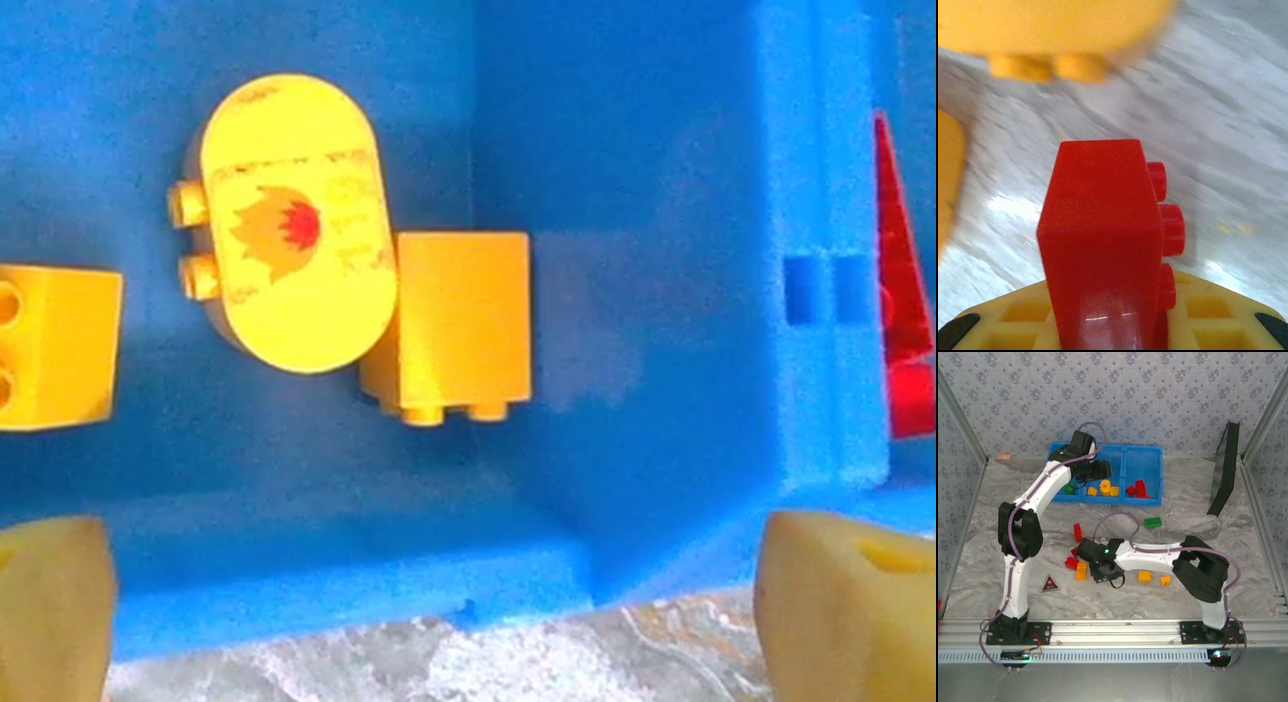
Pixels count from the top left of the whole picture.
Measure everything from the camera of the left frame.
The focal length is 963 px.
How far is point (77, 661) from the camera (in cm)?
8.6
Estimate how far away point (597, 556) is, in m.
0.20
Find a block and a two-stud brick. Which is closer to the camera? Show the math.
Block: pixel (458, 324), depth ≈ 21.4 cm
Two-stud brick: pixel (33, 345), depth ≈ 18.4 cm
Comparison: 18.4 < 21.4
Closer to the camera: two-stud brick
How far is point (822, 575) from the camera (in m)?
0.08
